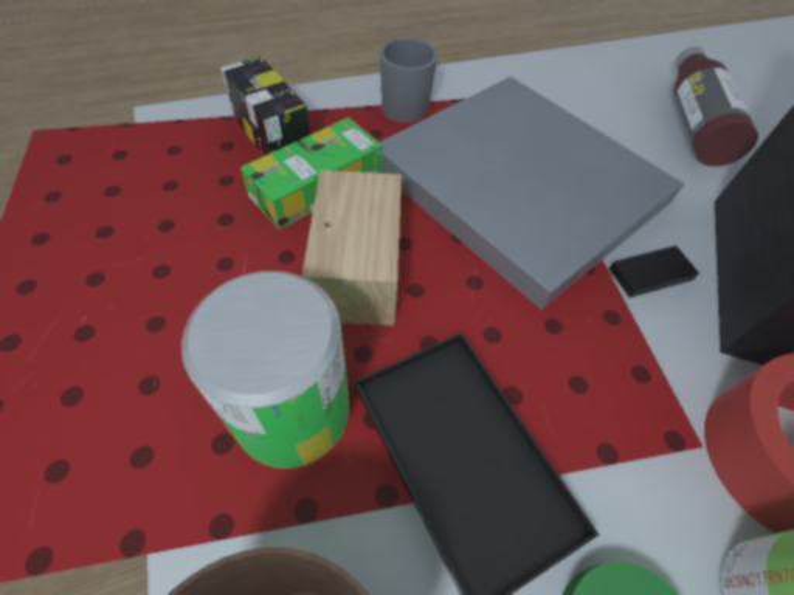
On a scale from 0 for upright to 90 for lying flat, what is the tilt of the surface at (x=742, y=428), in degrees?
Approximately 0°.
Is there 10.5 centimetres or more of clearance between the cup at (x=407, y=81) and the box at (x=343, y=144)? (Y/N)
N.
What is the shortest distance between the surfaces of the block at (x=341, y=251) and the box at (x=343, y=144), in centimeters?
Approximately 1.5 centimetres.
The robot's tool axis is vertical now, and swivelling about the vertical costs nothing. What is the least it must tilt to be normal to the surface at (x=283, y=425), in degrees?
Approximately 90°.
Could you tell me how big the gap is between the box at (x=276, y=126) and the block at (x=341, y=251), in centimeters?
Approximately 8.0 centimetres.
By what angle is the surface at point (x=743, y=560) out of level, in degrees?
Approximately 90°.
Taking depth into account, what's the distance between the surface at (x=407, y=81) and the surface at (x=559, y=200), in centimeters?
Approximately 18.3 centimetres.
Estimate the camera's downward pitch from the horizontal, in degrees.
Approximately 56°.
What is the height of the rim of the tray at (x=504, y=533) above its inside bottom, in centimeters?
Approximately 0.9 centimetres.
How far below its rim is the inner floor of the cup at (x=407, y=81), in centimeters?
Approximately 5.6 centimetres.
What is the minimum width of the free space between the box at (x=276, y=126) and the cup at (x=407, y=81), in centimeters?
Approximately 9.1 centimetres.
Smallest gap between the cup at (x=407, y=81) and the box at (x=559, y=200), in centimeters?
Approximately 2.4 centimetres.
